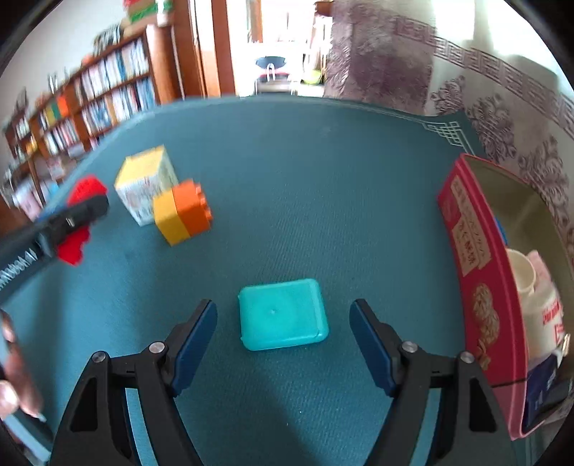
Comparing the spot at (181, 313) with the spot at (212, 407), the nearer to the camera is the spot at (212, 407).
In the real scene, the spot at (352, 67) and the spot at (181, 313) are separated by 46.6 centimeters, point to point.
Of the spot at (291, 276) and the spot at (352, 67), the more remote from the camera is the spot at (352, 67).
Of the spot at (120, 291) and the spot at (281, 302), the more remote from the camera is the spot at (120, 291).
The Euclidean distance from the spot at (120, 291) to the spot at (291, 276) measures 14.3 centimeters.
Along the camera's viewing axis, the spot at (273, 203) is 19.1 centimeters out.
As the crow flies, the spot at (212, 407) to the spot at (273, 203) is 16.5 centimeters.
